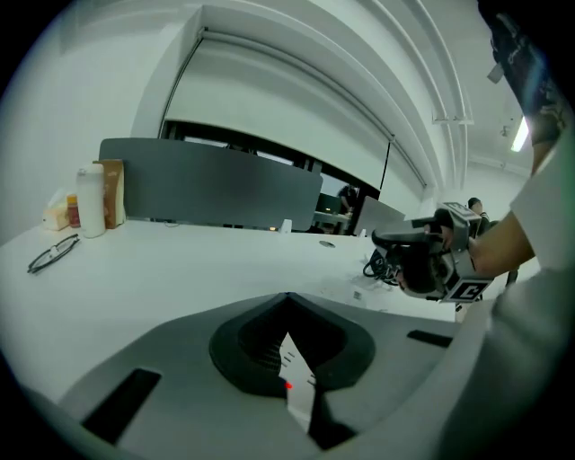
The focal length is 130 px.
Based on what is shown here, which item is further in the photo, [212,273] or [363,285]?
[363,285]

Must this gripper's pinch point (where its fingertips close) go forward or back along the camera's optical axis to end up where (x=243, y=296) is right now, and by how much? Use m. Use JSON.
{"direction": "forward", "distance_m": 0.077}

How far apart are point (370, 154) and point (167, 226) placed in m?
1.437

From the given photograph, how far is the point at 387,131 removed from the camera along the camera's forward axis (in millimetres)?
961

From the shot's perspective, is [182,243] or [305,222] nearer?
[182,243]

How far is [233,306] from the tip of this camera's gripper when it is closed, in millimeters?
55

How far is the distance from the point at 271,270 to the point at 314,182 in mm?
388

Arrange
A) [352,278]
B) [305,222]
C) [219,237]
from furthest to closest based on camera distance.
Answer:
[305,222] > [219,237] > [352,278]

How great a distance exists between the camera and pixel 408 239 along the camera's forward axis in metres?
0.156

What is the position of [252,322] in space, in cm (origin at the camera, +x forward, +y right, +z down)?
(6.2, -1.9, 5.0)

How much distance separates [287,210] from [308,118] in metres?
0.646

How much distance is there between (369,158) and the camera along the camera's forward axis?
1.008 m

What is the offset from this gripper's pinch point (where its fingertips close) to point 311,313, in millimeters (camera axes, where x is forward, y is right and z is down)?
(-38, 6, -4)

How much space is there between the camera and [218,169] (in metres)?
0.356

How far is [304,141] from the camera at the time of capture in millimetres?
728

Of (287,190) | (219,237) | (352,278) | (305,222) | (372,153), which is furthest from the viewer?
(372,153)

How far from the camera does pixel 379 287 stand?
293 mm

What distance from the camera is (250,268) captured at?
26.4 centimetres

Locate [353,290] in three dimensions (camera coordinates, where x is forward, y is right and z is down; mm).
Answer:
(264, 144, 134)

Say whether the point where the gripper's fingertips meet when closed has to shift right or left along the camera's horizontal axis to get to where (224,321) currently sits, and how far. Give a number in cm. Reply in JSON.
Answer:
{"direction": "left", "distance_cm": 4.0}

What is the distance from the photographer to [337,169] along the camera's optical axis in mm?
923

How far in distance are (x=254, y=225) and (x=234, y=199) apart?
11.5cm

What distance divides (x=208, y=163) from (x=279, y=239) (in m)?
0.326

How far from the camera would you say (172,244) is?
0.255 meters

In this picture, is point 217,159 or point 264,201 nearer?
point 217,159

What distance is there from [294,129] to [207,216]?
67.0cm

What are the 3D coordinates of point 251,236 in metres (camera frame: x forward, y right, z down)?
(0.422, -0.115, 0.024)
